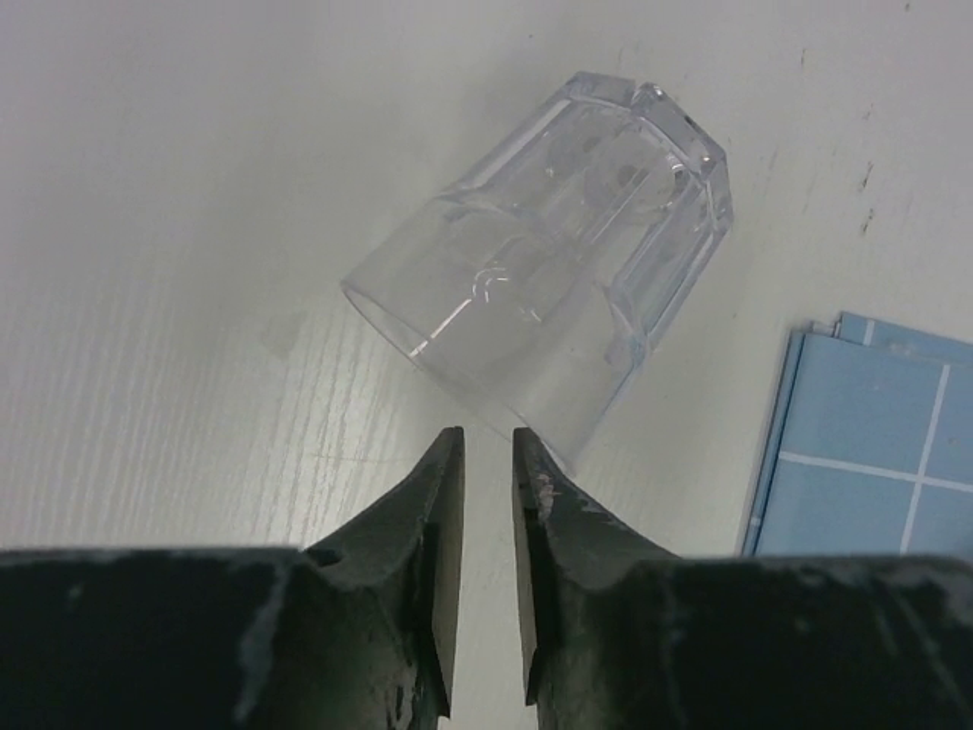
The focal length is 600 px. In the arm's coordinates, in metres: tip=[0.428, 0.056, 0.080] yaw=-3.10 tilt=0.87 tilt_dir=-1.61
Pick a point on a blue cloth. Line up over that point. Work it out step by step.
Blue cloth: at (867, 470)
Going straight down, the gripper lands at: (471, 415)
Gap right in the picture ≈ 0.151 m
Gap up in the picture ≈ -0.024 m
Picture right, in the arm's axes = (cos(yaw), sin(yaw)) = (cos(-3.10), sin(-3.10)) = (-0.999, -0.042)
Picture up, in the arm's axes = (-sin(yaw), cos(yaw)) = (0.042, -0.999)
Move = gap right * picture right + gap up * picture up = 0.151 * (-0.999, -0.042) + (-0.024) * (0.042, -0.999) = (-0.152, 0.018) m
New position = tip + move = (0.428, 0.056) + (-0.152, 0.018) = (0.276, 0.074) m
Length of the move = sqrt((-0.152)^2 + 0.018^2) = 0.153 m
Already lined up (within 0.02 m)? 0.153 >= 0.02, so no
